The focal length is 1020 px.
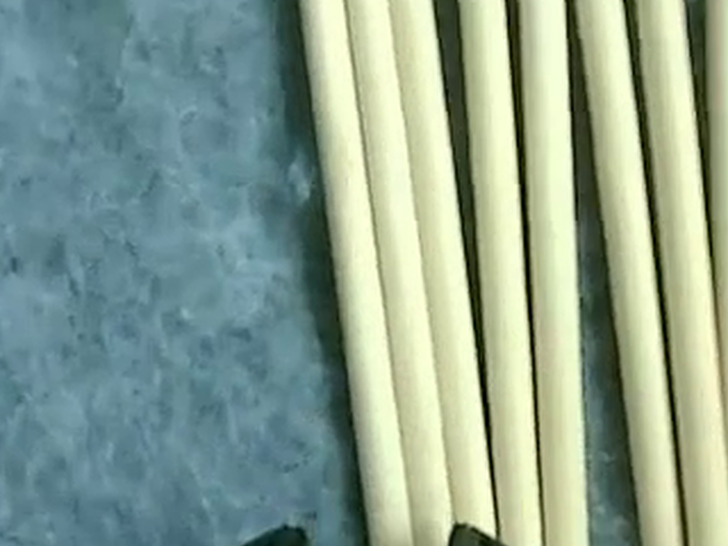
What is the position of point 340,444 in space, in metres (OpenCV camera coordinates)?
(-0.003, 0.023, 0.133)

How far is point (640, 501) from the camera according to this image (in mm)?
129

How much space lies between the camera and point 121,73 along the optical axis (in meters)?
0.137

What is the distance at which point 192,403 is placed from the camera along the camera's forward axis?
5.23 inches

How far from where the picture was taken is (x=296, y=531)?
0.398ft

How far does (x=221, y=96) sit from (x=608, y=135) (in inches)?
1.97

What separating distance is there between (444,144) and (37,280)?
56 millimetres

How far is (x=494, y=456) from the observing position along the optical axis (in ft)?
0.433

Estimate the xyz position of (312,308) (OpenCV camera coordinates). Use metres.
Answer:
(-0.007, 0.005, 0.135)

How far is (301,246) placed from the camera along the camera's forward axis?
0.136 m

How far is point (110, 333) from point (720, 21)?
87 mm

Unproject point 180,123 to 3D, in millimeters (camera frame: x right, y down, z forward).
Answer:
(-24, -19, 137)

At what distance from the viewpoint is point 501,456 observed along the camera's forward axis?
0.429 feet

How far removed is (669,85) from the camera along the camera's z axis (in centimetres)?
13.2

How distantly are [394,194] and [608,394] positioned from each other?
1.53 inches

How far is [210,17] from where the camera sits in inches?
5.43

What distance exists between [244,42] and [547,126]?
4.1 centimetres

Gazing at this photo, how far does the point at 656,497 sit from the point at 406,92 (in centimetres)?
6.1
